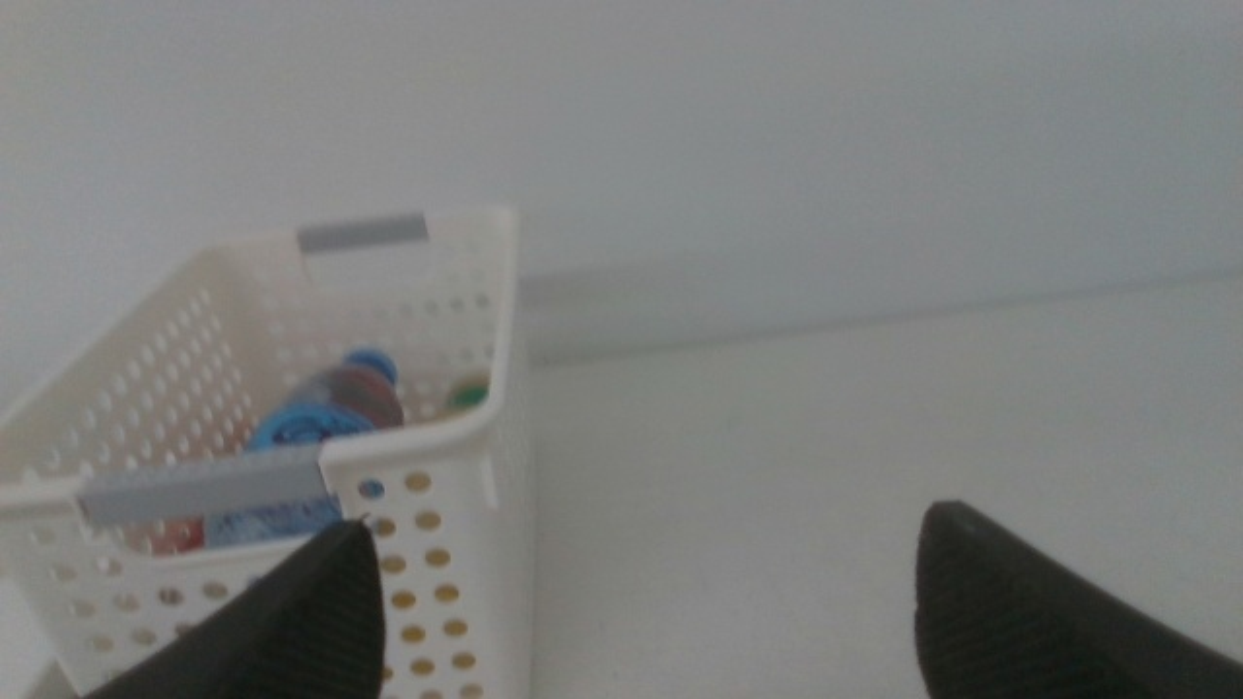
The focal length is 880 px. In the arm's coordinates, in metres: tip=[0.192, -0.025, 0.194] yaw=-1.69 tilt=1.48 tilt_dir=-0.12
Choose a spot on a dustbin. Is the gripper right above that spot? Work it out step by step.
Dustbin: pixel (457, 554)
Going straight down, the gripper lands: below the image
Offset right in the image: about -0.065 m
Offset up in the image: about 0.140 m
Image right, in the arm's axes = (cos(yaw), sin(yaw)) = (cos(-1.69), sin(-1.69)) = (-0.119, -0.993)
Image up, in the arm's axes = (-sin(yaw), cos(yaw)) = (0.993, -0.119)
Move = offset right * image right + offset up * image up = -0.065 * (-0.119, -0.993) + 0.140 * (0.993, -0.119) = (0.147, 0.048) m
Target = tip + move = (0.192, -0.025) + (0.147, 0.048) = (0.339, 0.023) m
Distance to move = sqrt(0.147^2 + 0.048^2) = 0.155 m
Lined up (within 0.02 m)? 0.155 >= 0.02, so no
